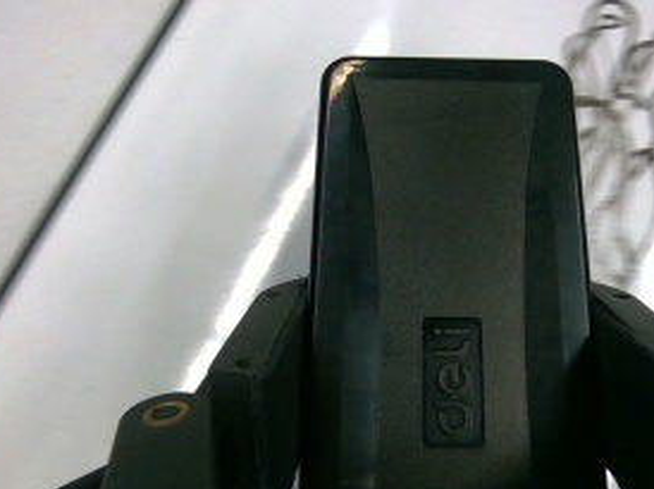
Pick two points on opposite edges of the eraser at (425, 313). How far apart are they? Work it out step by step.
Physical span: about 4.2 cm
Opposite edges: (313, 313), (585, 313)
Span in pixels = 585 - 313 = 272 px
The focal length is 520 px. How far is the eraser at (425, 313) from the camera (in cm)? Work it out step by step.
Distance from the camera = focal length * physical span / span in pixels = 520 * 4.2 / 272 = 8.0 cm
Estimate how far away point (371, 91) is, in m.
0.09
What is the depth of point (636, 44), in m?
0.14
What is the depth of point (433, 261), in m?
0.08
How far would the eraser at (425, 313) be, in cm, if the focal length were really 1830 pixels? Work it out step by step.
Distance from the camera = focal length * physical span / span in pixels = 1830 * 4.2 / 272 = 28.3 cm
